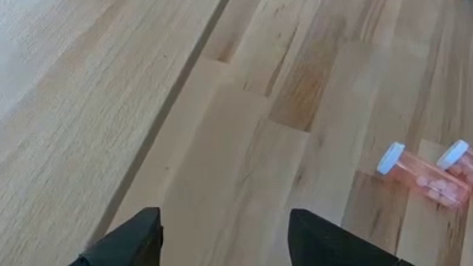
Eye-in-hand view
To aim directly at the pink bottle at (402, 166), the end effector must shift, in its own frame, down.
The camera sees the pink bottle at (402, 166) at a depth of 32 centimeters.
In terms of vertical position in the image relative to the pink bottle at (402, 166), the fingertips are further down.
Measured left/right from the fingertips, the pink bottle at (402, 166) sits 15 centimeters right.
